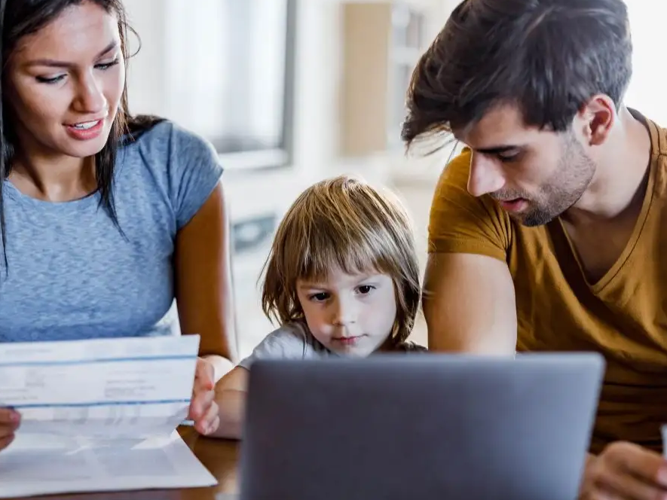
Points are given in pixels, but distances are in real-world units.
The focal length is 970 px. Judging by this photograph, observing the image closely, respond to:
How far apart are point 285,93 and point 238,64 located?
390 millimetres

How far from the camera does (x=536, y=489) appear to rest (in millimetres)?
798

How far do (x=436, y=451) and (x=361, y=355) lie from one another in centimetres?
64

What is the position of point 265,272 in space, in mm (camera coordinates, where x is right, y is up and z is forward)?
(-114, -37, 1635)

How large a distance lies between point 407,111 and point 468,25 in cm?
15

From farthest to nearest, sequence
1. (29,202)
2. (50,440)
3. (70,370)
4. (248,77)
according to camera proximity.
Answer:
(248,77)
(29,202)
(50,440)
(70,370)

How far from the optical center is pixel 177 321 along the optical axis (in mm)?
1663

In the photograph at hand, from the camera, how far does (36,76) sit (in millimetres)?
1348

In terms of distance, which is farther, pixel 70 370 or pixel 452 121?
pixel 452 121

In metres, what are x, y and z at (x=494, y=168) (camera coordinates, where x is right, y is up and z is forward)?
(0.21, 0.11, 1.26)

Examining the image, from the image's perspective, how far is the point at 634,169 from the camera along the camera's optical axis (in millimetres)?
1328

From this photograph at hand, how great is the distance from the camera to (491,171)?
125 cm

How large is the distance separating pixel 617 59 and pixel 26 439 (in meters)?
0.89

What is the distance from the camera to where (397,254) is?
145cm

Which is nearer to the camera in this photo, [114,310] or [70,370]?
[70,370]

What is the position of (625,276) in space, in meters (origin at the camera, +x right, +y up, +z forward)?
(0.40, -0.04, 1.31)

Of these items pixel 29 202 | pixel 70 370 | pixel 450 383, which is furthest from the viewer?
pixel 29 202

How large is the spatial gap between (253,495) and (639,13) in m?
3.36

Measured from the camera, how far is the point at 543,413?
0.77 meters

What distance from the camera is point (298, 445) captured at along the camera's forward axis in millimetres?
755

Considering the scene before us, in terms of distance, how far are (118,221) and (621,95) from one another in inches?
30.7

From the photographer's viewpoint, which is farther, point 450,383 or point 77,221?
point 77,221

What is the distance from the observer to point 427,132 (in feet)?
4.29
